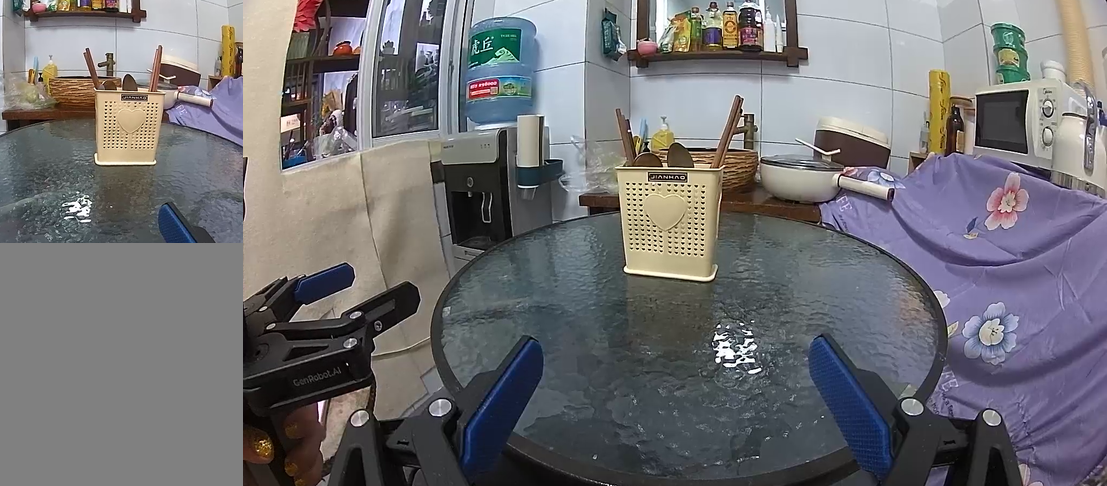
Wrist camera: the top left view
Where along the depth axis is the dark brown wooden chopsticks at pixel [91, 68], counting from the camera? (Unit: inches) 18.3in
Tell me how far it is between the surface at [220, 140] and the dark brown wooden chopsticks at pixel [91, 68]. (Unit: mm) 507mm
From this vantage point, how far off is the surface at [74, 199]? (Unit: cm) 33.0cm
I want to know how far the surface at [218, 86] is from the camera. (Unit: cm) 132.4cm
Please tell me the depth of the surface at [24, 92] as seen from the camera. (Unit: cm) 100.1cm
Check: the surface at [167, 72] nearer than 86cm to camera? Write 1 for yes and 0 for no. 0
